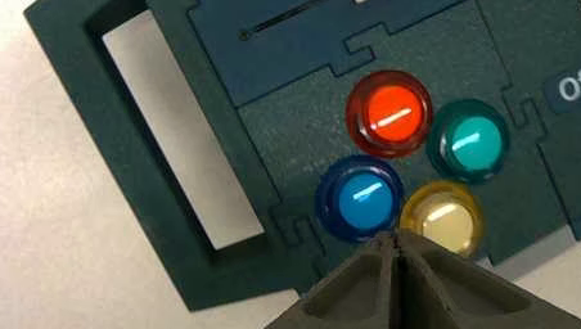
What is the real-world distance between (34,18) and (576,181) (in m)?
0.21

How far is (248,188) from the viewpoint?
20.5 cm

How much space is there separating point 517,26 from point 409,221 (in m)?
0.09

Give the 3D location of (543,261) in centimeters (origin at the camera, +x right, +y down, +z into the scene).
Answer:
(10.4, 4.0, 21.8)

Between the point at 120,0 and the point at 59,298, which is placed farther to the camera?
the point at 59,298

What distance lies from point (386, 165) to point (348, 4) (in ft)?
0.20

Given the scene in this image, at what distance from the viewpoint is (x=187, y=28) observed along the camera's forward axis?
198mm

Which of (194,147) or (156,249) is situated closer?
(156,249)

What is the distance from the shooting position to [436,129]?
206 mm

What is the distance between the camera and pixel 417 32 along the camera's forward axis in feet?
0.67

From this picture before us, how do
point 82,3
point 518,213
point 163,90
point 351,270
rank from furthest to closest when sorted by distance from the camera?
point 163,90 → point 518,213 → point 82,3 → point 351,270

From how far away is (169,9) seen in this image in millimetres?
197

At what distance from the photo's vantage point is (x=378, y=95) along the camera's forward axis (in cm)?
19.8

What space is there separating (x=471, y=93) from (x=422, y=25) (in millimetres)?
32

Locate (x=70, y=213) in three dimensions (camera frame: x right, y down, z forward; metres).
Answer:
(-0.106, 0.024, 0.287)

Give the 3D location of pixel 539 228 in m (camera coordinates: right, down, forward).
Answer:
(0.101, 0.026, 0.217)

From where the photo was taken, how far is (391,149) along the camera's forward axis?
20.3 centimetres

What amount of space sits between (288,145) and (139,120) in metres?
0.05

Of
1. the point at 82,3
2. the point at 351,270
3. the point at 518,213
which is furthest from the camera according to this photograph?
the point at 518,213

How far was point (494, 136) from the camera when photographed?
0.20 m

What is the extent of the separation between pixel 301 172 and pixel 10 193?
158 millimetres

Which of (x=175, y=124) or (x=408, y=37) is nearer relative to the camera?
(x=408, y=37)

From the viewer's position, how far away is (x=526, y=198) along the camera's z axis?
0.21 m
